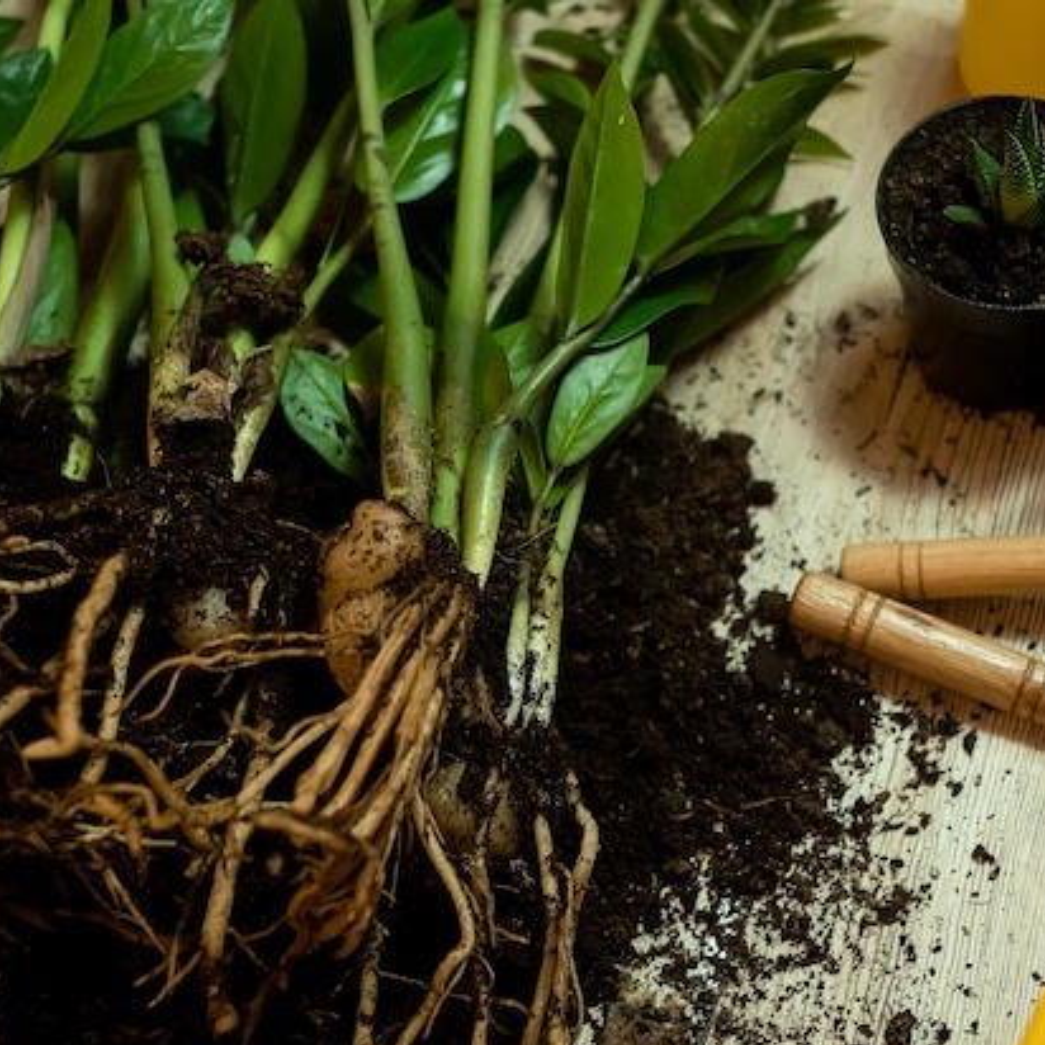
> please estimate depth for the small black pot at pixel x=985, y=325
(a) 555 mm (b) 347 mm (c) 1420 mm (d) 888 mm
(d) 888 mm
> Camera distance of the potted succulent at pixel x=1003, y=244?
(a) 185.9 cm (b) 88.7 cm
(b) 88.7 cm
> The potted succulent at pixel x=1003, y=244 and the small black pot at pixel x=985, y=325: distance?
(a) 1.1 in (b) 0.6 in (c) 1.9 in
(a) 1.1 in
